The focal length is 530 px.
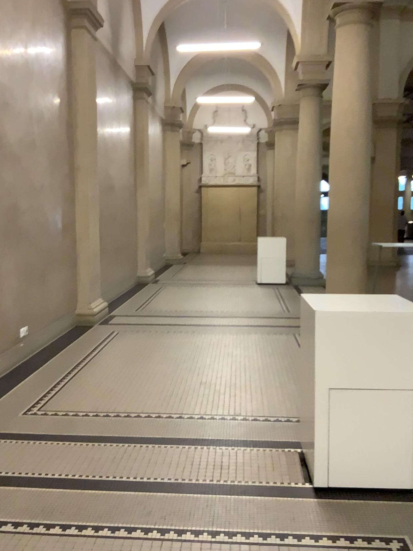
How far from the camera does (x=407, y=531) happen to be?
257cm

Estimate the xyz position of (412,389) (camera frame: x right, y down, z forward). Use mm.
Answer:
(1097, 609, 2854)

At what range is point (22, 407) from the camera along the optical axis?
416 centimetres

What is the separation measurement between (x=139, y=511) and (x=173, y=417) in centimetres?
125

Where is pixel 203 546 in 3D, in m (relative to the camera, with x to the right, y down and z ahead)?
(-0.01, 1.22, 2.44)

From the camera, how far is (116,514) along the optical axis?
8.83 ft

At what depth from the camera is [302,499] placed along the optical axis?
9.25ft

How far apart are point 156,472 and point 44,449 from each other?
2.61ft

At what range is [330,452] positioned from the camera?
115 inches

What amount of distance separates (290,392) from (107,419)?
4.97ft

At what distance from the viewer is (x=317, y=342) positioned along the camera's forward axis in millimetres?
2837

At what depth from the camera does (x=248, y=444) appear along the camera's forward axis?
3484 millimetres

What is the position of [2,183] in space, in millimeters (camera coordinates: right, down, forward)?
(-1872, -841, 4845)

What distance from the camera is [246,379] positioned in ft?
15.5

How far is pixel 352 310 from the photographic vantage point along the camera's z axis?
2.89 m
